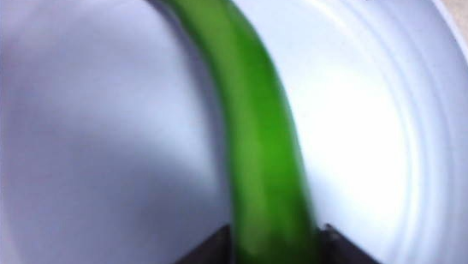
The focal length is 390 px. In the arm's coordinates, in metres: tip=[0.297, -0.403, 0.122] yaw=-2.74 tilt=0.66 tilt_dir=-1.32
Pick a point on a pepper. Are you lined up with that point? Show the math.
Pepper: pixel (262, 167)
Spot straight below the gripper: (277, 237)
Offset right in the picture ~ -0.007 m
Offset up in the picture ~ 0.020 m
Picture right, in the arm's axes = (cos(yaw), sin(yaw)) = (cos(-2.74), sin(-2.74)) = (-0.920, -0.391)
Picture up, in the arm's axes = (-sin(yaw), cos(yaw)) = (0.391, -0.920)
Move = offset right * picture right + offset up * picture up = -0.007 * (-0.920, -0.391) + 0.020 * (0.391, -0.920) = (0.014, -0.016) m
Goal = tip + move = (0.297, -0.403) + (0.014, -0.016) = (0.311, -0.419) m
Length of the move = sqrt(0.014**2 + (-0.016)**2) = 0.021 m
Lined up (within 0.02 m)? 0.021 >= 0.02, so no
